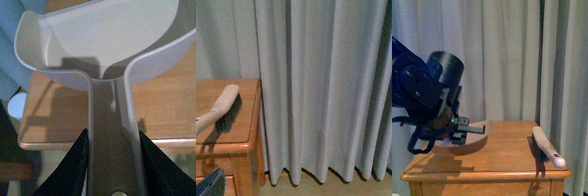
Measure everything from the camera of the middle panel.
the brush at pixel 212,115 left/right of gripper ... left
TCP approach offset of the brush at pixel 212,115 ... 308 mm
